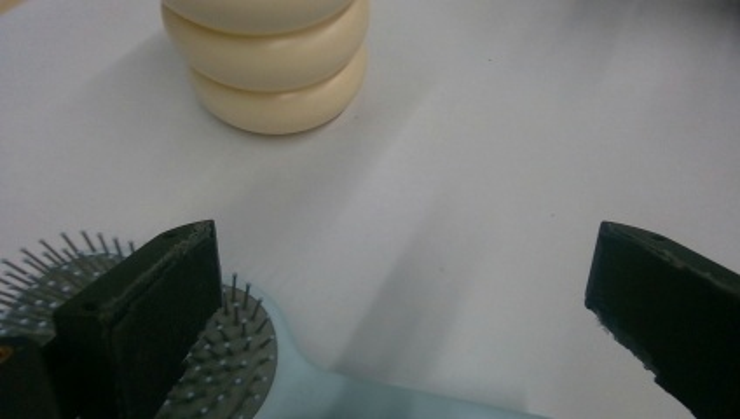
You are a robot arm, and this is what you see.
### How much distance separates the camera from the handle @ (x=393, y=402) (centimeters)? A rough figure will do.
14

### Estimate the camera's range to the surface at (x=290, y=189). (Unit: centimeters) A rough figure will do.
21

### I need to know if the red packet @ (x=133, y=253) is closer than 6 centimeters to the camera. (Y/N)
No red packet in view

